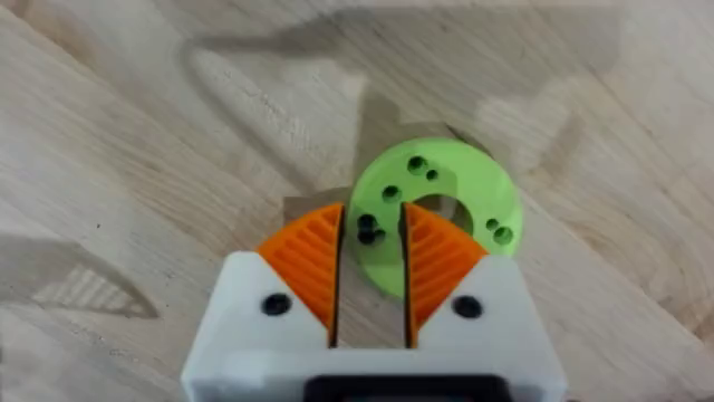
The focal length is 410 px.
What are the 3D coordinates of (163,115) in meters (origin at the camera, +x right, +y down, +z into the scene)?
(-0.101, -0.041, 0.208)

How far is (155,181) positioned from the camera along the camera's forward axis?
0.219 m

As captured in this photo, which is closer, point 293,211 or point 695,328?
point 293,211

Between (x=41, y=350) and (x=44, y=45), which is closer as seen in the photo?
(x=44, y=45)

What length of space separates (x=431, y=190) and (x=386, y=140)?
0.036 meters

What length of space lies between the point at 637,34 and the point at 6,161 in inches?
12.90

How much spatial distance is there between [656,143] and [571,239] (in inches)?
2.56

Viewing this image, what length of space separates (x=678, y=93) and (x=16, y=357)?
1.331 feet

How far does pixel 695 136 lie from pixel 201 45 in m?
0.255

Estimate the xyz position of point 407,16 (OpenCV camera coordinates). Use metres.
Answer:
(0.022, -0.085, 0.195)

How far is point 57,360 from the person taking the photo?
253 millimetres

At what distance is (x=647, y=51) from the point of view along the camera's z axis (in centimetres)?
19.9

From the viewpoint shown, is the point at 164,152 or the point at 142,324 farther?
the point at 142,324

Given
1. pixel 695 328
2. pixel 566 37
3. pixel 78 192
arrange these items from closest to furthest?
pixel 566 37, pixel 78 192, pixel 695 328

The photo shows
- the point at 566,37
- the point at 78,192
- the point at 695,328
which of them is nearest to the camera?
the point at 566,37

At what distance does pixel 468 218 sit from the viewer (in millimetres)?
209

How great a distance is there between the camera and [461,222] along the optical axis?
8.73 inches

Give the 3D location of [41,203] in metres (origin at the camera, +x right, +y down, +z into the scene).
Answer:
(-0.175, 0.005, 0.222)

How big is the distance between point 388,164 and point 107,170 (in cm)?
15.0

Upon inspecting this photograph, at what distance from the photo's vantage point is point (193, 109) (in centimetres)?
20.8

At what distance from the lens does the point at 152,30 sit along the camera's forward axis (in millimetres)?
197

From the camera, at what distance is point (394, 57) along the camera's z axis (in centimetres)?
20.0

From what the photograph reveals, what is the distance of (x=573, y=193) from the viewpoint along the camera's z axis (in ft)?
0.722
